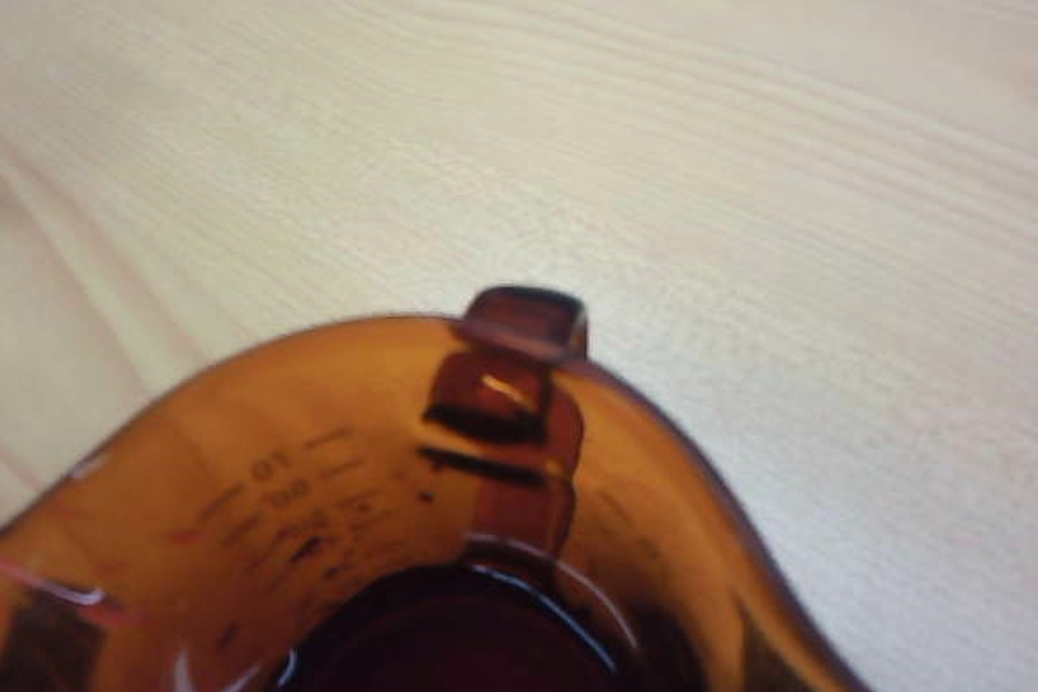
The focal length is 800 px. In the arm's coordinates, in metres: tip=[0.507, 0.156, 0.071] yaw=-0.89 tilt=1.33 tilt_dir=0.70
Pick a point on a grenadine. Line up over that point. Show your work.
Grenadine: pixel (456, 643)
Spot straight below the gripper: (406, 590)
Offset right in the picture ≈ 0.004 m
Offset up in the picture ≈ -0.001 m
Picture right, in the arm's axes = (cos(yaw), sin(yaw)) = (cos(-0.89), sin(-0.89)) = (0.629, -0.777)
Picture up, in the arm's axes = (-sin(yaw), cos(yaw)) = (0.777, 0.629)
Move = offset right · picture right + offset up · picture up = 0.004 · (0.629, -0.777) + (-0.001) · (0.777, 0.629) = (0.002, -0.004) m
Goal = tip + move = (0.507, 0.156) + (0.002, -0.004) = (0.509, 0.152) m
Length of the move = √(0.002² + (-0.004)²) = 0.004 m
Lined up before moving (within 0.02 m)? 0.004 < 0.02, so yes
